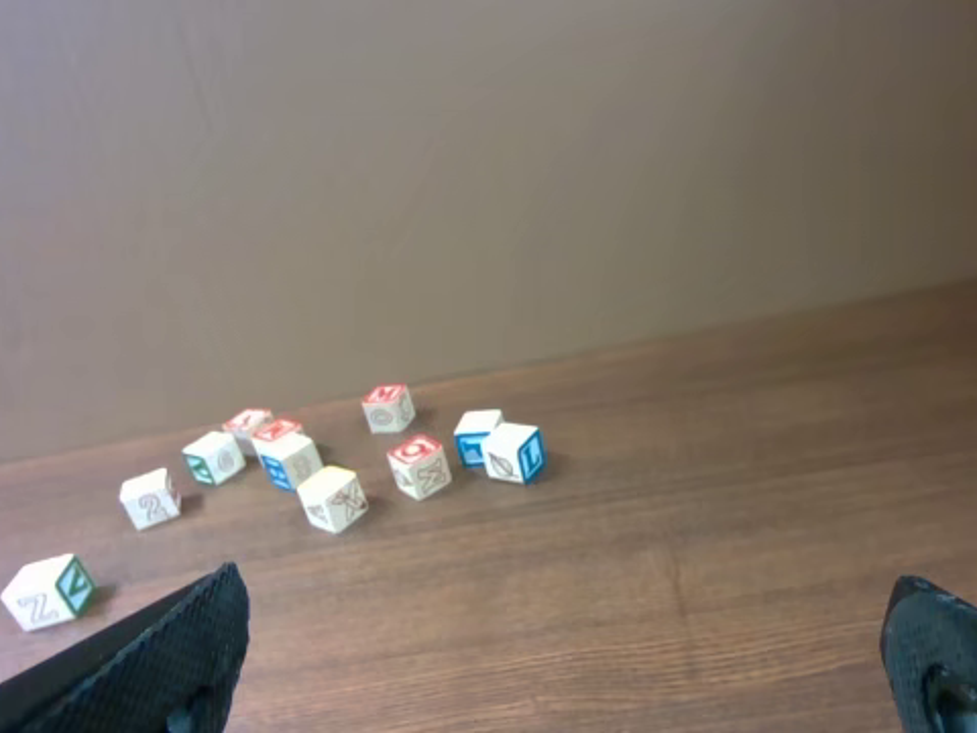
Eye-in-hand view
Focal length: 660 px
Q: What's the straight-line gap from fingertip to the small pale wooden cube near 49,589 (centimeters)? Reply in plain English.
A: The gap is 44.4 cm.
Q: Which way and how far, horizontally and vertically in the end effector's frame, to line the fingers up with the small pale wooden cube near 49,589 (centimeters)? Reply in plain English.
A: Shift 31.3 cm to the left and 21.6 cm down.
